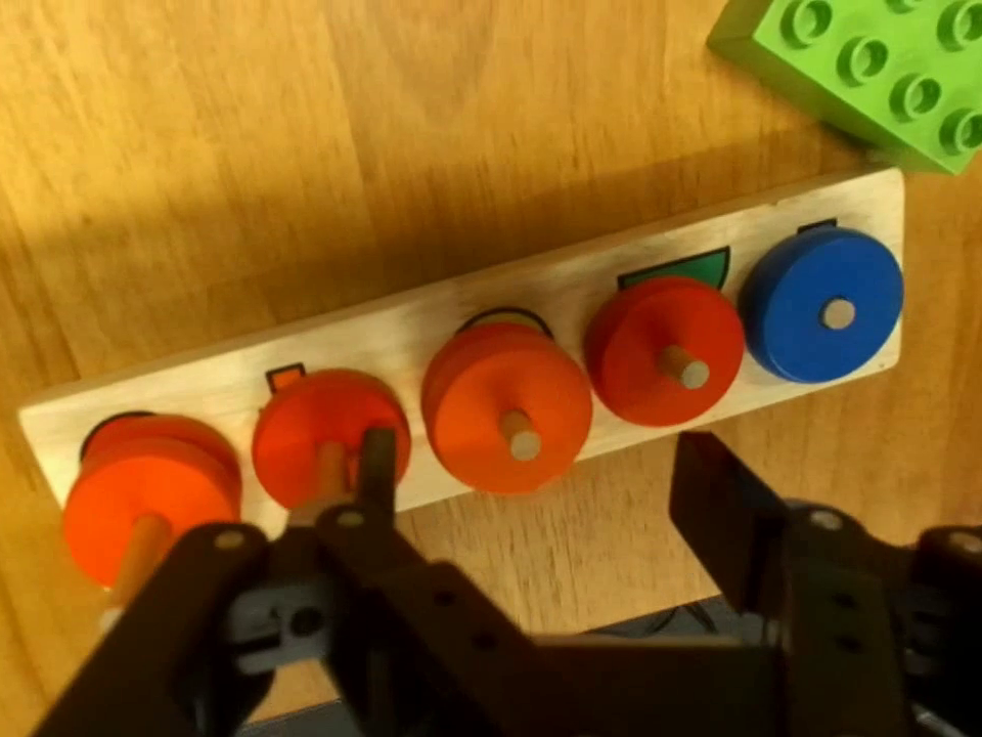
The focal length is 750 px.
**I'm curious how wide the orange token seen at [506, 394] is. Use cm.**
3.6 centimetres

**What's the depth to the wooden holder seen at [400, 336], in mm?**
171 millimetres

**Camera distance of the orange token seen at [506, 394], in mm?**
158 millimetres

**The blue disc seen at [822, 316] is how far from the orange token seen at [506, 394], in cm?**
7.4 centimetres

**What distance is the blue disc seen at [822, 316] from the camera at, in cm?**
16.7 centimetres

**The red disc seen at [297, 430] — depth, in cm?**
16.6 centimetres

